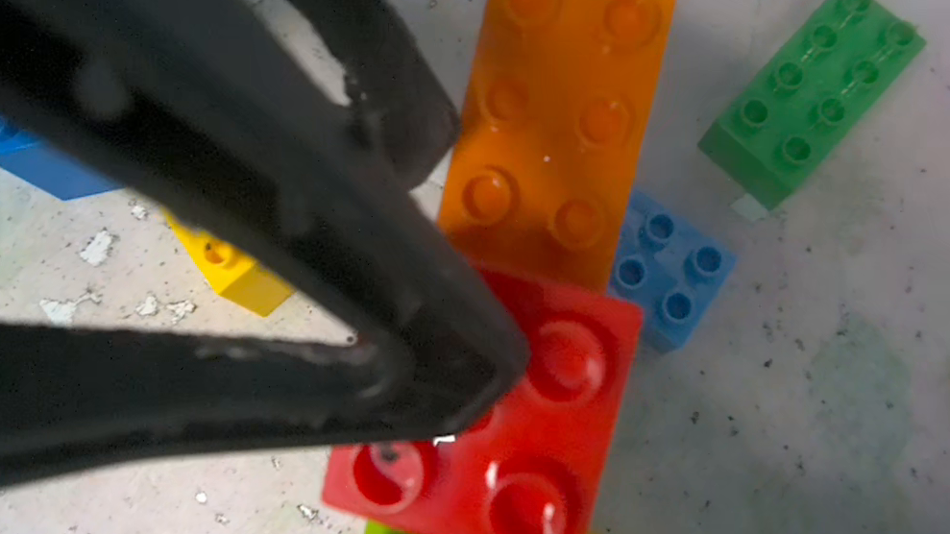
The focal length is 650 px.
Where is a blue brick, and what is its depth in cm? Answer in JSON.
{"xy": [675, 268], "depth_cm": 19.8}
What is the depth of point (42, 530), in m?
0.213
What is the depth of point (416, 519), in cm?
8.9
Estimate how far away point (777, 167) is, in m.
0.202
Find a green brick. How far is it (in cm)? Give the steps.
Location: (835, 67)
Endpoints: (772, 57), (851, 128)
Size in the image = √((851 - 772)² + (128 - 57)²) = 106 px
Physical size ≈ 3.1 cm
Depth = focal length · physical size / size in the image = 650 · 3.1 / 106 = 19.0 cm
